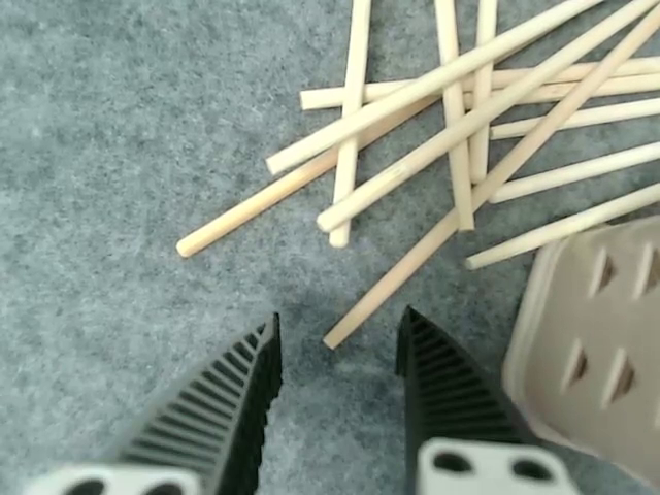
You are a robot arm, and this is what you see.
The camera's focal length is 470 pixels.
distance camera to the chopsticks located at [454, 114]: 0.114 m
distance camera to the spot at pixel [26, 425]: 0.114 m
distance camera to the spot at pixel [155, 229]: 0.119 m
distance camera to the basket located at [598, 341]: 0.095 m
